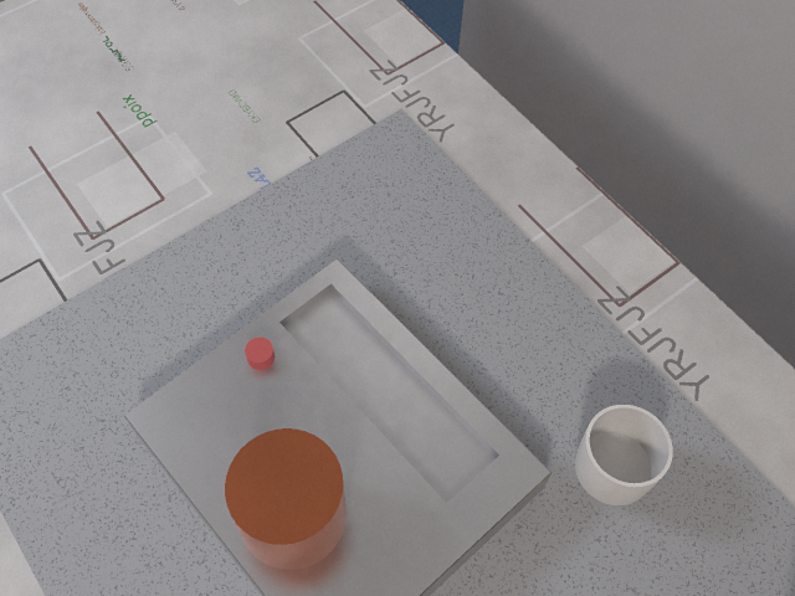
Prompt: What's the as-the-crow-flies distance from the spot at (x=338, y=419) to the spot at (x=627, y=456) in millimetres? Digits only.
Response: 154

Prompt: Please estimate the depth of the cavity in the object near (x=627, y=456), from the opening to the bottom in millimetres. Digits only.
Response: 31

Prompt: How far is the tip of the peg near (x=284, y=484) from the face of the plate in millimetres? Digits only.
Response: 47

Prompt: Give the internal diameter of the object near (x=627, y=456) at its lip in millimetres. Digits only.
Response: 39

